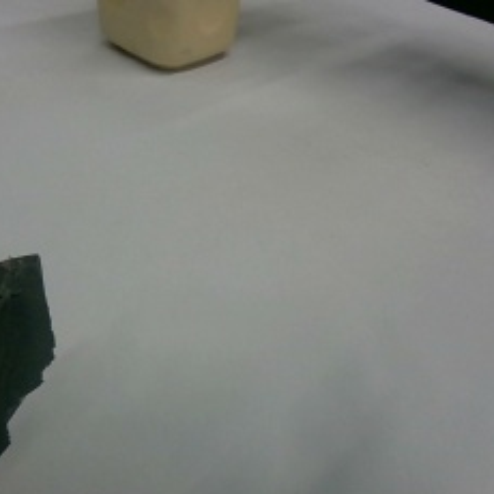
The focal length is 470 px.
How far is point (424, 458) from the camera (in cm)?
15.5
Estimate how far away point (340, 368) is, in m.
0.175
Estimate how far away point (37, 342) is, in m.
0.083
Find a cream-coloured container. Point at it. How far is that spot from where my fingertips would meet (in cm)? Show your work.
Where the fingertips would meet: at (274, 289), depth ≈ 11.4 cm
Cream-coloured container: at (175, 33), depth ≈ 30.8 cm
Forward = object depth - fingertip depth = 30.8 - 11.4 = 19.4 cm
Right of the fingertips ≈ -4.9 cm
Down from the fingertips ≈ -15.7 cm
Distance = sqrt(forward^2 + right^2 + down^2) = sqrt(19.4^2 + (-4.9)^2 + (-15.7)^2) = 25.4 cm
